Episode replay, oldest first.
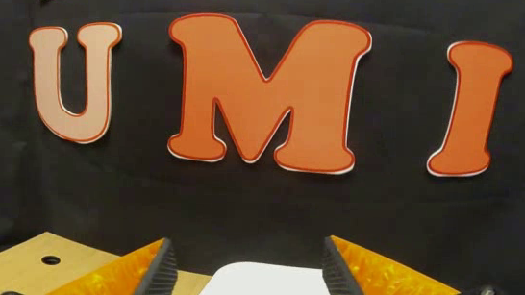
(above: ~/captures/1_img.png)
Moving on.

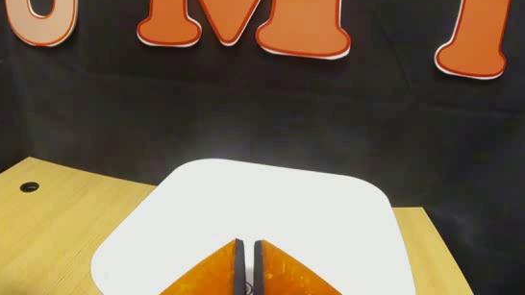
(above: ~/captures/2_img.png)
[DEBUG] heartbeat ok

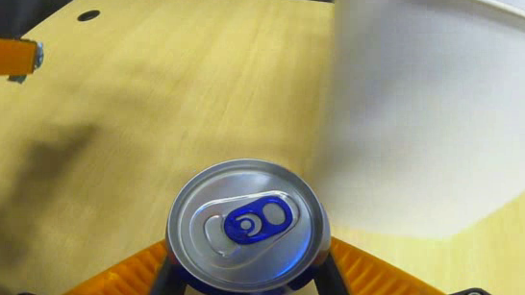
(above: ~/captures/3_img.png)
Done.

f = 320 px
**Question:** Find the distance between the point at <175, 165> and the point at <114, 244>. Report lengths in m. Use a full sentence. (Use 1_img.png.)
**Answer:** The direct distance between the point at <175, 165> and the point at <114, 244> works out to 0.355m.

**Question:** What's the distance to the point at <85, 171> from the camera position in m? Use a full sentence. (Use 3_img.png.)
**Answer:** The scene depth at the point at <85, 171> is 0.327m.

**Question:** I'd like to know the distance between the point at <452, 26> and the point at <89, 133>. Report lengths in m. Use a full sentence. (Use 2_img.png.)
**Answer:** distance from the point at <452, 26> to the point at <89, 133> is roughly 0.785m

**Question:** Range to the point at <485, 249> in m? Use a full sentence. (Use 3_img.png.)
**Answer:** The camera's distance to the point at <485, 249> comes out to 0.272m.

